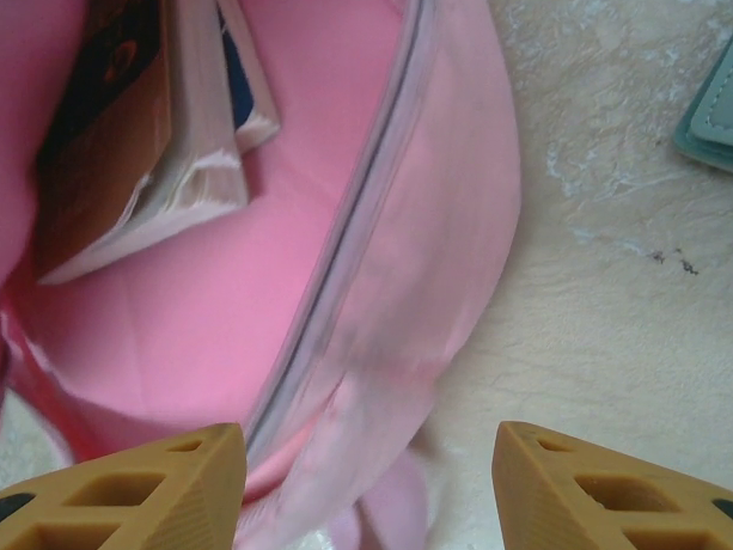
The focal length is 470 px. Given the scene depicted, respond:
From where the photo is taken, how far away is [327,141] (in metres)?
0.187

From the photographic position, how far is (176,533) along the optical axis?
0.064 metres

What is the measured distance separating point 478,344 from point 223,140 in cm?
12.6

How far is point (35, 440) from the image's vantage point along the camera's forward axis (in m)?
0.323

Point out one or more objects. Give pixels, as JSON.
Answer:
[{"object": "book", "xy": [120, 171]}]

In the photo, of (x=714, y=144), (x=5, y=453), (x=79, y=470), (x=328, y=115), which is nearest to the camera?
(x=79, y=470)

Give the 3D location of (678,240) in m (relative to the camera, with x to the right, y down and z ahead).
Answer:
(0.104, -0.011, 0.156)

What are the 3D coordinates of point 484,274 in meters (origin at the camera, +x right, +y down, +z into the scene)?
(0.041, 0.000, 0.162)

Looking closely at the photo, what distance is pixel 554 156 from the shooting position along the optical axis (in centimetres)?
17.7

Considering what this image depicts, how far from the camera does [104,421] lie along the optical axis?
222mm

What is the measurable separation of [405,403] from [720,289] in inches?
4.25

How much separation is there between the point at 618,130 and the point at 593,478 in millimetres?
139

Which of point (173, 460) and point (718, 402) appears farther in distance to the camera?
point (718, 402)

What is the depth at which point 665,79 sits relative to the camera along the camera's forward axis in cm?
16.2

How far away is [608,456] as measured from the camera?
0.076 m

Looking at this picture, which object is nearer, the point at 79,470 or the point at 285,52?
the point at 79,470

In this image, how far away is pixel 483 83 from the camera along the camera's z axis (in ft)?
0.483

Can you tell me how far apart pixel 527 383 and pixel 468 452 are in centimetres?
3.6
